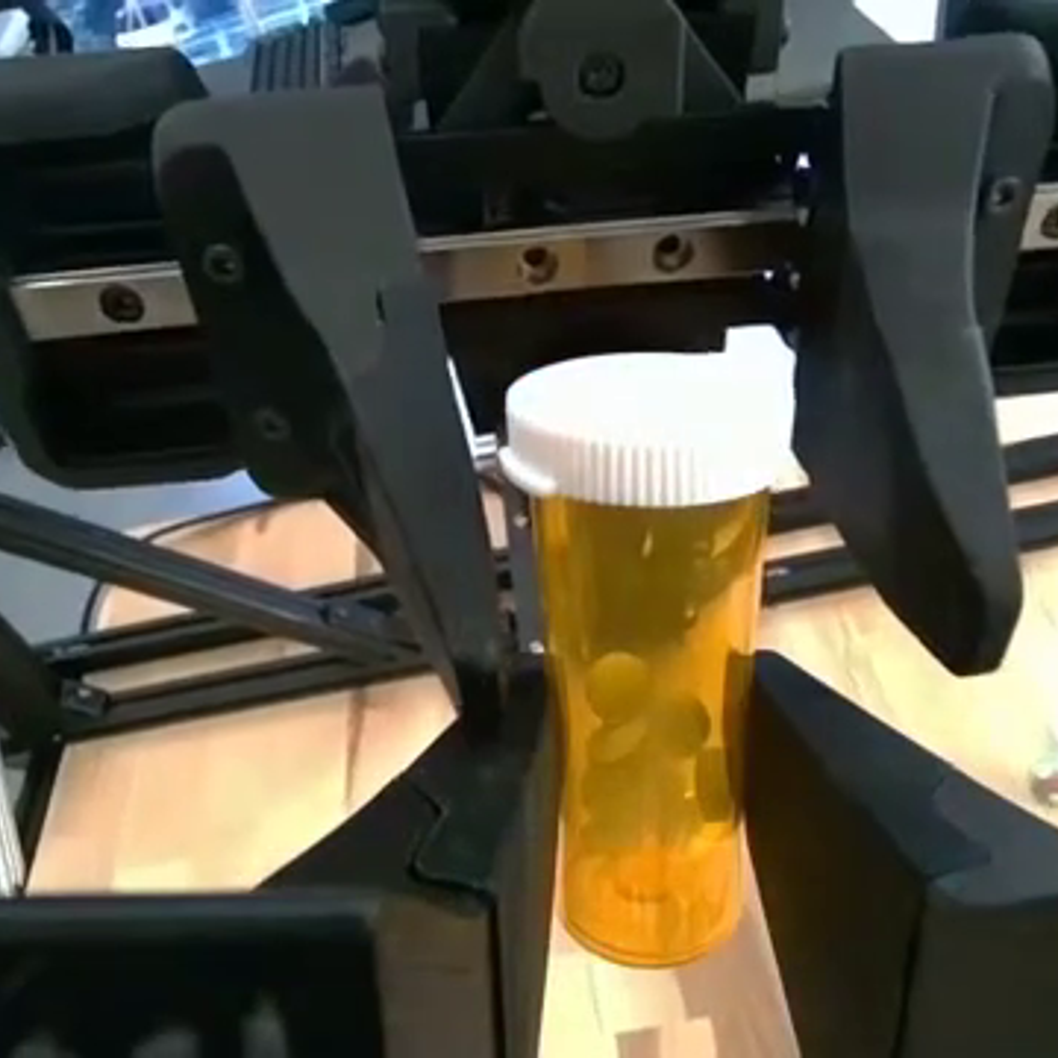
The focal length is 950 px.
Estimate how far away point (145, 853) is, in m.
0.53
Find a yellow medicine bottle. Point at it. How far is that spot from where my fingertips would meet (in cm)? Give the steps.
Where the fingertips would meet: at (654, 692), depth ≈ 10.9 cm
Yellow medicine bottle: at (650, 430), depth ≈ 8.6 cm
Ahead = object depth − fingertip depth = 8.6 − 10.9 = -2.3 cm
Right of the fingertips ≈ -0.2 cm
Down from the fingertips ≈ -2.8 cm
Total distance = √(ahead² + right² + down²) = √((-2.3)² + (-0.2)² + (-2.8)²) = 3.6 cm
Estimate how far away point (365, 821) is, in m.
0.07
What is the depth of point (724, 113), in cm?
12.6
